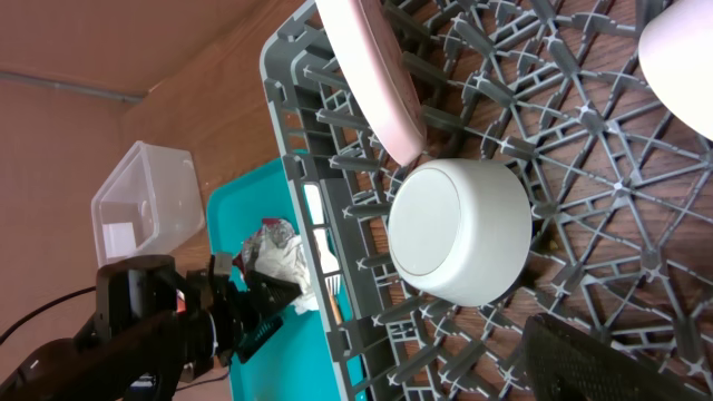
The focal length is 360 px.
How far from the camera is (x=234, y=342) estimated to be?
16.97 inches

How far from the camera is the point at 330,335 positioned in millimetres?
361

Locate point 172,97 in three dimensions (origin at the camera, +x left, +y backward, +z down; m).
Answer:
(0.413, -0.816, -0.230)

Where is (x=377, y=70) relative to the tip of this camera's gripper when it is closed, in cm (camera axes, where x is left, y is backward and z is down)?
(-1.5, -13.0, -11.4)

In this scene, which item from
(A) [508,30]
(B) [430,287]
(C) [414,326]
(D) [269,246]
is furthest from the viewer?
(D) [269,246]

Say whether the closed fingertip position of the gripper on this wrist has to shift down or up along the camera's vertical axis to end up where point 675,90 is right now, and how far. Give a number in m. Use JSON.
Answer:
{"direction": "up", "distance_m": 0.092}

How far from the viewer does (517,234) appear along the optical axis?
0.24 m

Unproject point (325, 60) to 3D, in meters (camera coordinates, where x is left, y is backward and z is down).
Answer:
(0.035, -0.449, -0.172)

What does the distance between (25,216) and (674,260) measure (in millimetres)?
1101

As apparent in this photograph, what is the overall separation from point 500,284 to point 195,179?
65.0 centimetres

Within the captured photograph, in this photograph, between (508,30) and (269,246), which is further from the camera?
(269,246)

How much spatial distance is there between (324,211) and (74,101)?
0.88m

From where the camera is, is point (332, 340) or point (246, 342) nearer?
point (332, 340)

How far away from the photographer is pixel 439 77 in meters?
0.37

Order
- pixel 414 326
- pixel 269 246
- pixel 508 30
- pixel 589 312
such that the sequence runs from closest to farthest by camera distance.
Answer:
pixel 589 312 → pixel 508 30 → pixel 414 326 → pixel 269 246

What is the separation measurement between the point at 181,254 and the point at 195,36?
1.472 ft

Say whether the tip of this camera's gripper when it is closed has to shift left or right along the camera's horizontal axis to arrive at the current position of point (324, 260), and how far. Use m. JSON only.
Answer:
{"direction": "left", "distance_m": 0.035}

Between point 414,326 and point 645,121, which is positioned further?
point 414,326

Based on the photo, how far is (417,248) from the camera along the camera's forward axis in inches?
10.52

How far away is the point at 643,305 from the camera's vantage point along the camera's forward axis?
274 mm

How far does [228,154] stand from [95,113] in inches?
21.33

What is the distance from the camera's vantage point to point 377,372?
389 mm

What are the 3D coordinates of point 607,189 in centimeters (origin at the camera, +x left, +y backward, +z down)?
(-20.7, -29.2, -0.7)

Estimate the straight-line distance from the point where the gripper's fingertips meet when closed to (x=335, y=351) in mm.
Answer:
289

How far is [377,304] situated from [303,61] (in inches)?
12.05

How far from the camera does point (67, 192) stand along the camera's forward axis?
2.821 feet

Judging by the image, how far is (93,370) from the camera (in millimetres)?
63
